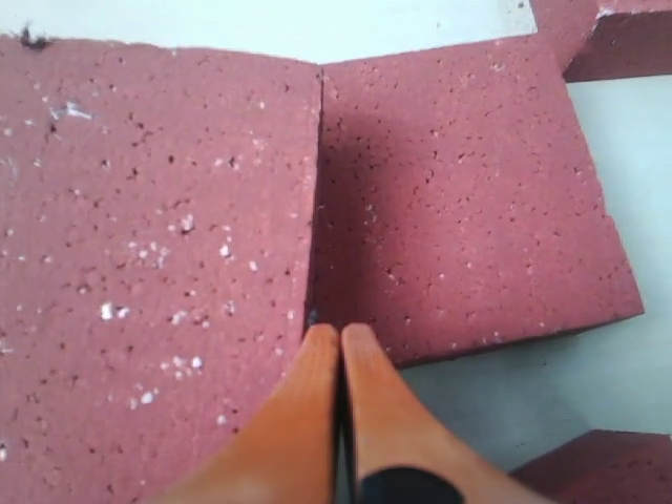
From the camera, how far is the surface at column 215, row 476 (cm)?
6 centimeters from the camera.

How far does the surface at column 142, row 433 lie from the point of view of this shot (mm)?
Close to 115 millimeters.

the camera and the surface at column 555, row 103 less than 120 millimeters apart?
nope

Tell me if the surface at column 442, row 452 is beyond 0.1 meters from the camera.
nope

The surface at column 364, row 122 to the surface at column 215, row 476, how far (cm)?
It's about 16 centimeters.

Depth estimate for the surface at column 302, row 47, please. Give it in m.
It's about 0.27 meters away.

